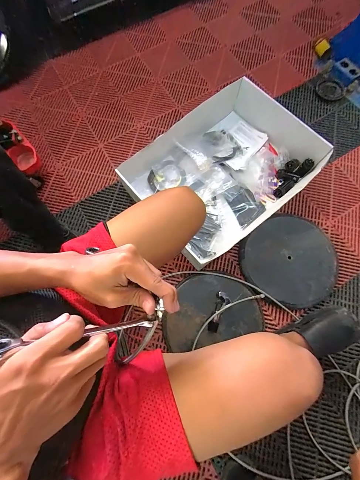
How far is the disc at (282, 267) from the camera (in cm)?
76.1
